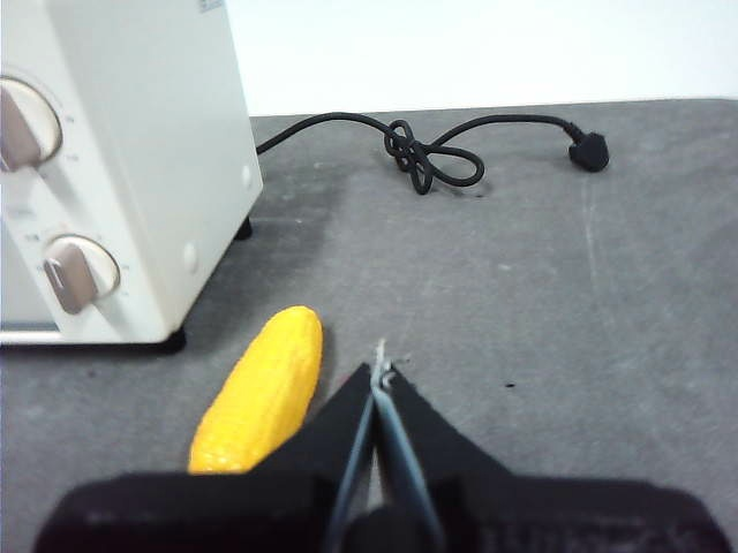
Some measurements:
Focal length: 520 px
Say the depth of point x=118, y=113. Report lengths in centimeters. approximately 24.2 cm
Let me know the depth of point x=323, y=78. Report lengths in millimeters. approximately 711 mm
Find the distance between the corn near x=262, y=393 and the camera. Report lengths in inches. approximately 9.5 in
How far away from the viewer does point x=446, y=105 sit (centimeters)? approximately 71.9 cm
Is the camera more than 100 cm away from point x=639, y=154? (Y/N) N
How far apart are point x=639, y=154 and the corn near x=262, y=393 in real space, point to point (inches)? approximately 18.6 in
